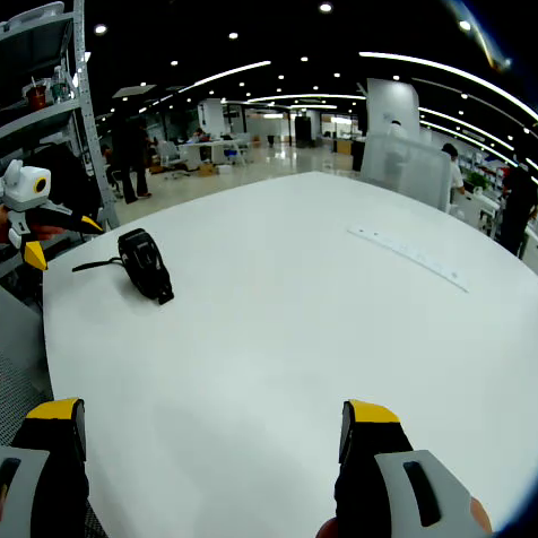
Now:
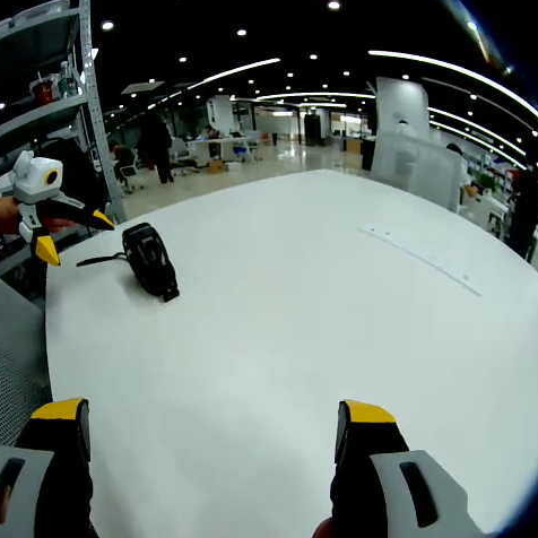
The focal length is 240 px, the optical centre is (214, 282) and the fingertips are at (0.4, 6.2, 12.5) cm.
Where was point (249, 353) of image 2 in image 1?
[242, 353]
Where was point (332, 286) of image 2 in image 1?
[322, 286]
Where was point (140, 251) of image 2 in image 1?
[136, 256]
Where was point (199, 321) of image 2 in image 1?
[193, 323]
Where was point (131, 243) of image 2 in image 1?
[127, 248]
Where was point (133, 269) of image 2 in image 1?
[129, 273]
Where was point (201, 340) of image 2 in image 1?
[196, 341]
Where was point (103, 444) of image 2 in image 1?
[98, 445]
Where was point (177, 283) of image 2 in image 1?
[171, 286]
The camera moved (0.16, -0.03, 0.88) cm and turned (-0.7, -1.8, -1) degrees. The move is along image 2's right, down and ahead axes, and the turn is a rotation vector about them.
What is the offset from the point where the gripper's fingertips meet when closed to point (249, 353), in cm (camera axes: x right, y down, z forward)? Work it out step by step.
In image 1: (242, 353)
Lens distortion: small
With the camera's turn undone = (242, 353) rotated by (0.7, 1.8, 1) degrees = (248, 351)
Shift in y = 351 - 353 = -2 px, too small to triangulate
Depth: about 22.2 cm
Right of the camera: about 3.3 cm
Down from the camera: about 6.8 cm
Offset = (right, down, depth) - fingertips = (3.3, 6.8, 22.2) - (0.4, 6.2, 12.5) = (2.9, 0.6, 9.7) cm
If I closed now, would that point be between the fingertips? no
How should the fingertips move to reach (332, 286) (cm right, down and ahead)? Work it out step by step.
In image 1: (322, 286)
Lens distortion: small
With the camera's turn undone = (322, 286) rotated by (0.7, 1.8, 1) degrees = (331, 285)
Shift in x = 331 - 332 = -1 px, too small to triangulate
Depth: about 28.1 cm
Right of the camera: about 15.1 cm
Down from the camera: about 0.5 cm
Offset = (right, down, depth) - fingertips = (15.1, 0.5, 28.1) - (0.4, 6.2, 12.5) = (14.7, -5.7, 15.6) cm
If I closed now, would that point be between the fingertips? no
